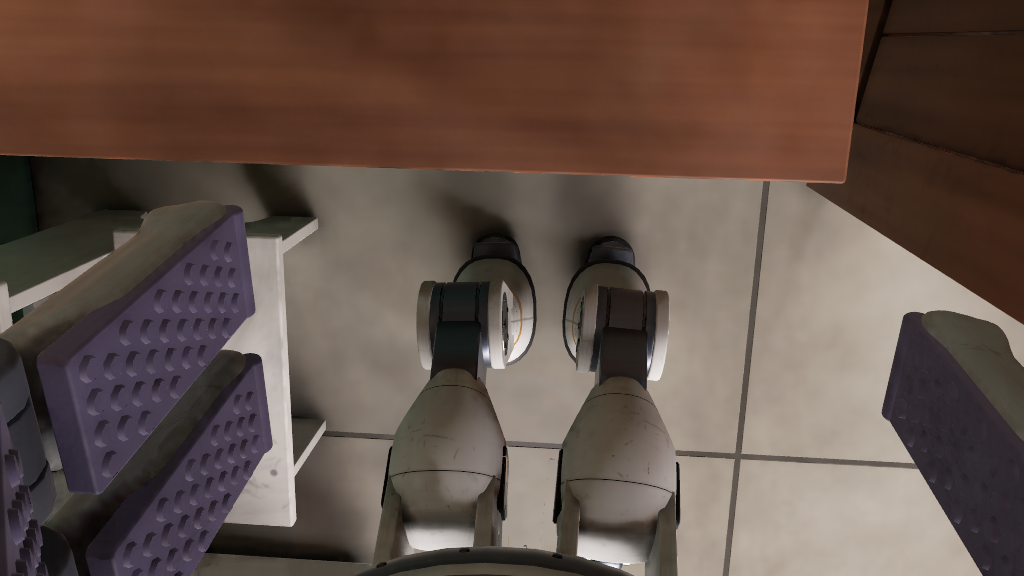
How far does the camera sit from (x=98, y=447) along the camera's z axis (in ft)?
0.318

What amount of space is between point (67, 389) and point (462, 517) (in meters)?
0.669

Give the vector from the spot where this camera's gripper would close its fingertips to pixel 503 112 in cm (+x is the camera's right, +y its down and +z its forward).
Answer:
(-1.3, -10.4, 32.2)

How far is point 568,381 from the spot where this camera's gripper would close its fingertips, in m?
1.225

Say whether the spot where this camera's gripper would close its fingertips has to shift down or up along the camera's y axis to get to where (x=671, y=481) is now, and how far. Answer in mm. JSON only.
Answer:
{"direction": "down", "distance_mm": 153}

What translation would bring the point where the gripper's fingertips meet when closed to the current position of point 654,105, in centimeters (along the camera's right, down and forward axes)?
(6.5, -10.7, 31.5)

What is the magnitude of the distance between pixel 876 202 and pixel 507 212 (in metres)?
0.524

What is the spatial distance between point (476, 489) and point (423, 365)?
0.199 m

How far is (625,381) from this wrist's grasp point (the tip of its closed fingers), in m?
0.696

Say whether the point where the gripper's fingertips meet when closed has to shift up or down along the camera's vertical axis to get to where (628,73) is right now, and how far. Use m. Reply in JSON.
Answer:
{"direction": "up", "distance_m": 0.122}

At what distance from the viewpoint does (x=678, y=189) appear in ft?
4.114

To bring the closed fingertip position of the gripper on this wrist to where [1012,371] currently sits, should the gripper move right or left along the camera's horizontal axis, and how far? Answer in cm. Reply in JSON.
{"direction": "right", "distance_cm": 5.8}

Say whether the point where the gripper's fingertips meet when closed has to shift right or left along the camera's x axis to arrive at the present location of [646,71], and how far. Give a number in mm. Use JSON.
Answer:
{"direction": "right", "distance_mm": 60}

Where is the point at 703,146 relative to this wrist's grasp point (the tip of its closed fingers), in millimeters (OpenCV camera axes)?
(91, -86, 319)

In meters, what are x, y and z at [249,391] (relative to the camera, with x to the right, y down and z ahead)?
(-0.042, 0.017, 0.140)

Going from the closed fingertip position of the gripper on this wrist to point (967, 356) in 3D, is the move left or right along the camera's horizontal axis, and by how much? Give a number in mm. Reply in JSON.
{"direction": "right", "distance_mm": 53}

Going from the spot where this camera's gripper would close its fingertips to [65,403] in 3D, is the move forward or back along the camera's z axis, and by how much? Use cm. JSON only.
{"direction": "back", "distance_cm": 3.9}

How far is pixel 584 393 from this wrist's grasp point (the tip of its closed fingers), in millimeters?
1233

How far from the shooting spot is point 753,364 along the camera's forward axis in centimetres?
131.7

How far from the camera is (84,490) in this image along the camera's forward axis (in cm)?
9.7
